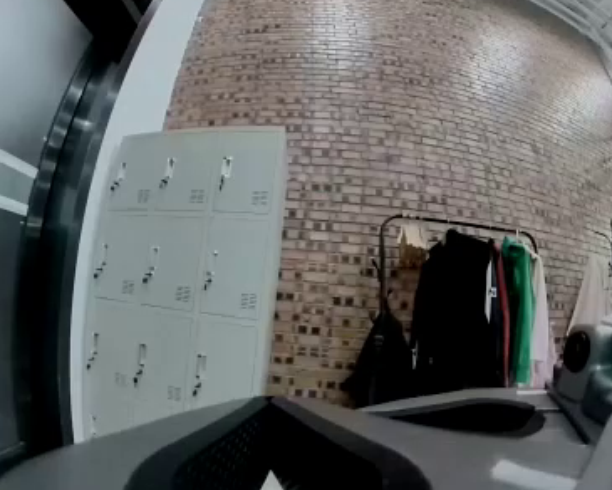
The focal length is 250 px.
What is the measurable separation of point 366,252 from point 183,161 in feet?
3.481

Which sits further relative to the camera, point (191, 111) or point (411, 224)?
point (191, 111)

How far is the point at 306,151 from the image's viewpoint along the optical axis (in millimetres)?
1553

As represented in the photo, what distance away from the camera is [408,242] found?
1.051 meters

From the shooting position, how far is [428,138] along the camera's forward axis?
1630 millimetres

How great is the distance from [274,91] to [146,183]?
1.118m

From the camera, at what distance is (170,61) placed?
1540 millimetres

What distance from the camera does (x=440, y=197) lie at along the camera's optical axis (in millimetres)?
1541

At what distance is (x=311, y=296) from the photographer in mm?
1362

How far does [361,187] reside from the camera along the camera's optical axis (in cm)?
152.1

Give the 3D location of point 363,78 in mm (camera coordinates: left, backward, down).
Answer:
(-438, -1719, -1210)

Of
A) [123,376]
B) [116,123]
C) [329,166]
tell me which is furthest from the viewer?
[329,166]

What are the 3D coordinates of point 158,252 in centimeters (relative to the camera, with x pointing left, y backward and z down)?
(63.6, -98.1, 2.0)

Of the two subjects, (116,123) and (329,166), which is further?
(329,166)

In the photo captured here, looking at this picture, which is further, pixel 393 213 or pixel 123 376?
pixel 393 213

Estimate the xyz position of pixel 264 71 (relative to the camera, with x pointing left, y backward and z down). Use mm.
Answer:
(265, -1697, -1288)

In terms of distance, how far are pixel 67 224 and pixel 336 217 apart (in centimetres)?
136.2

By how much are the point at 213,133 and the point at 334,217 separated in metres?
0.781

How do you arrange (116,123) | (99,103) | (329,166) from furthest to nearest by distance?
1. (329,166)
2. (116,123)
3. (99,103)

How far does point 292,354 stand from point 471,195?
1502 mm

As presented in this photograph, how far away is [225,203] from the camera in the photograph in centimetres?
104.0

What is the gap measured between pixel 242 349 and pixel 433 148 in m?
1.675

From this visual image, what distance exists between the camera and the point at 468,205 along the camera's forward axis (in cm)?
154.3
